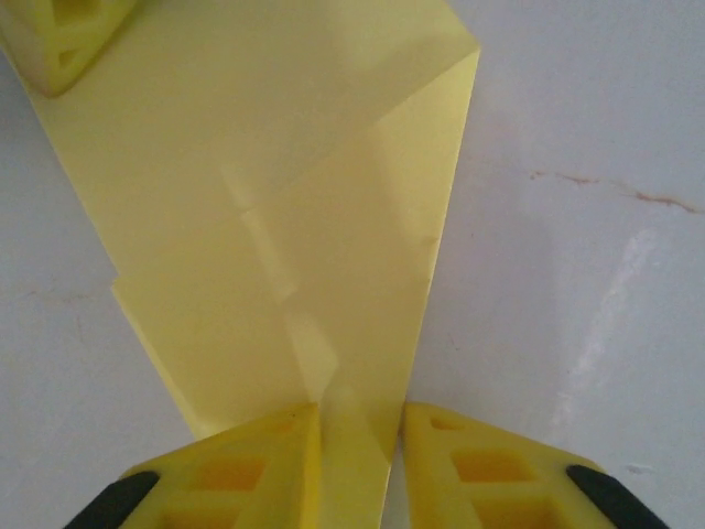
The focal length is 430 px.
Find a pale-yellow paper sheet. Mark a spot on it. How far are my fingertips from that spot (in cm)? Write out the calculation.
Where the fingertips would meet: at (360, 425), depth ≈ 9.4 cm
Pale-yellow paper sheet: at (258, 149), depth ≈ 10.6 cm
Ahead = object depth − fingertip depth = 10.6 − 9.4 = 1.2 cm
Right of the fingertips ≈ -2.5 cm
Down from the fingertips ≈ -6.3 cm
Straight-line distance = √(ahead² + right² + down²) = √(1.2² + (-2.5)² + (-6.3)²) = 6.9 cm
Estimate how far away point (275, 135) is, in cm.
10.6
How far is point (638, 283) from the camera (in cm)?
9.7
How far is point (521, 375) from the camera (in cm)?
9.6
